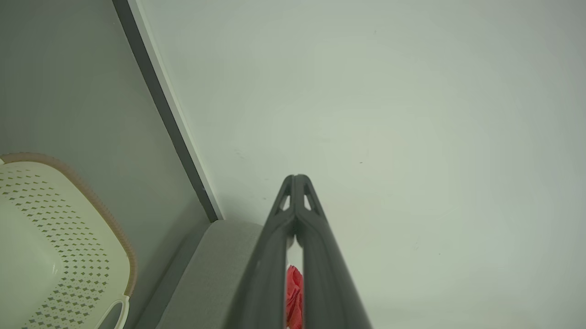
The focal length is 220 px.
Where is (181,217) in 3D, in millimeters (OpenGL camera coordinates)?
(-394, -151, -752)

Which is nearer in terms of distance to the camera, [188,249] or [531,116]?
[531,116]

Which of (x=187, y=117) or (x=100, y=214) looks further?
(x=187, y=117)

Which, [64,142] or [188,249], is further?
[188,249]

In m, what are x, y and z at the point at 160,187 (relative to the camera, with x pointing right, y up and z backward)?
(-0.414, -0.041, -0.666)

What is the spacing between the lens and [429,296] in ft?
3.010

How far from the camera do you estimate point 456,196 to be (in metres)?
0.652

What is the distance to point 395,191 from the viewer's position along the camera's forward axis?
2.242 feet

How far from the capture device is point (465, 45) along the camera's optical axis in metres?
0.497

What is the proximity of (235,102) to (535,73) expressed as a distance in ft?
2.511

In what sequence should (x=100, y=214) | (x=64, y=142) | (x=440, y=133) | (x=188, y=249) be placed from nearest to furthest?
1. (x=100, y=214)
2. (x=64, y=142)
3. (x=440, y=133)
4. (x=188, y=249)

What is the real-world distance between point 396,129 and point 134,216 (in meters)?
0.750

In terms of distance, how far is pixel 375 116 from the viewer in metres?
0.605

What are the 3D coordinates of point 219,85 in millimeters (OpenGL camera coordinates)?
(-198, 232, -575)

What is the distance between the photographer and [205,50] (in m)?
0.530

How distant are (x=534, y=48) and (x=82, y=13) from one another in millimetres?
1018

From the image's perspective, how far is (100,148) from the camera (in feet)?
1.573

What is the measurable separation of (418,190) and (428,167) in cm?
8.2

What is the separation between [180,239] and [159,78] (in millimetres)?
509

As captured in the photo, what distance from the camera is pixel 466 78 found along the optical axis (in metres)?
0.534

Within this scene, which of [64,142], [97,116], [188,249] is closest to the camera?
[64,142]

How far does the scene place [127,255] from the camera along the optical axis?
0.367m

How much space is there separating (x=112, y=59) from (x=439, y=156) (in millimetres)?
874
